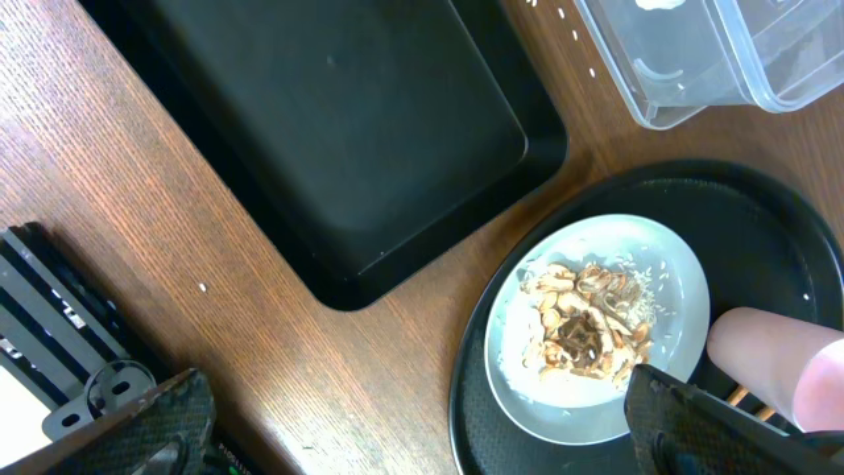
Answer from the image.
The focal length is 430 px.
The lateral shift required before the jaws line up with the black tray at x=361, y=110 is 4.0 cm to the left.
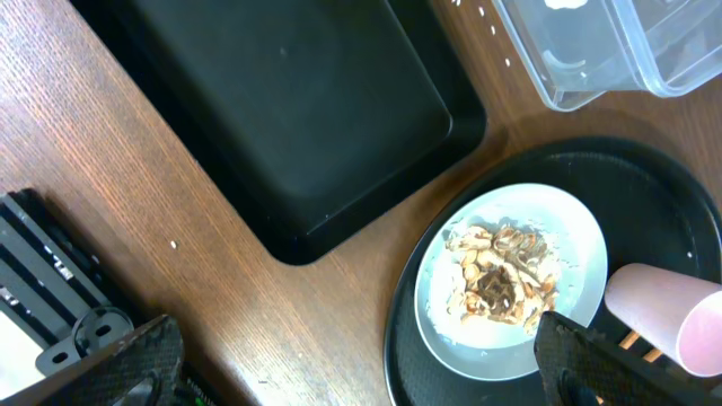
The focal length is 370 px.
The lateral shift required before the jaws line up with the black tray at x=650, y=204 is 28.3 cm to the right.
